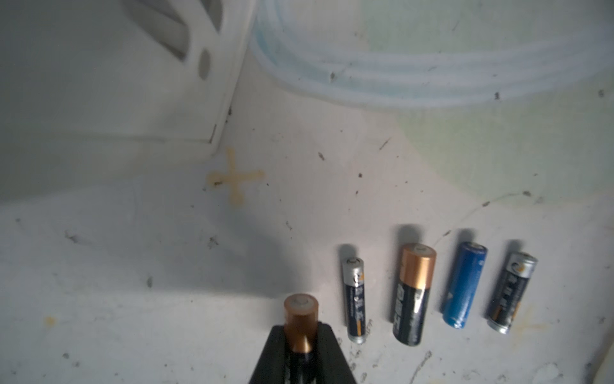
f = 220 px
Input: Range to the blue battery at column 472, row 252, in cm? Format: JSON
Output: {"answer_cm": 10.3}
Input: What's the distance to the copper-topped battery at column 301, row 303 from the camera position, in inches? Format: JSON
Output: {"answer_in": 3.4}
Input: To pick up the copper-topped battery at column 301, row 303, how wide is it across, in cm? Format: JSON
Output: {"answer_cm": 1.2}
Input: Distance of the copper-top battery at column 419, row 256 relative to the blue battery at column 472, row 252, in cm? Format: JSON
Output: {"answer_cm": 3.0}
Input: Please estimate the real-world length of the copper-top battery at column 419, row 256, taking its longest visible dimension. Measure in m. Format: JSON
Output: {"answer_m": 0.049}
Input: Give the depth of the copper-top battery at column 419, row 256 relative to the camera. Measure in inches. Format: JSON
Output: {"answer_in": 3.8}
